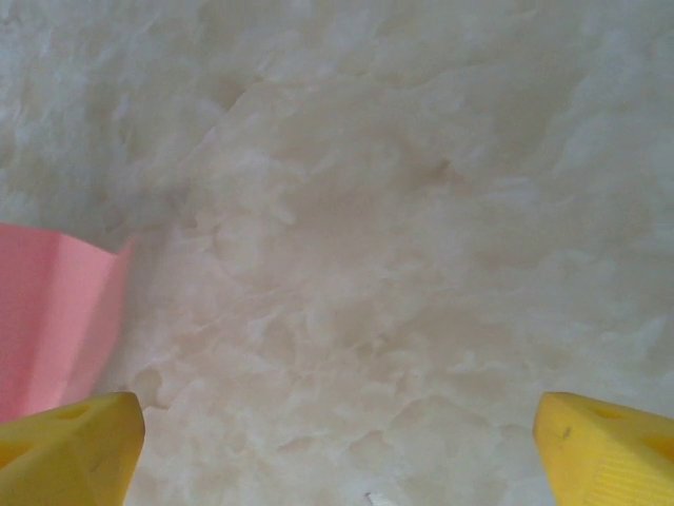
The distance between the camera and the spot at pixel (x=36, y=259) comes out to 8.7 in.
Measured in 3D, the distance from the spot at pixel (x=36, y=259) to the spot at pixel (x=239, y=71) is 6.3 in.
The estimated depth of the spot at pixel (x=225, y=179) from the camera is 9.9 in.
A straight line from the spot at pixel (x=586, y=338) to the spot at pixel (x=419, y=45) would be 6.2 in long.
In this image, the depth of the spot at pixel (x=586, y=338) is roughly 6.3 in.
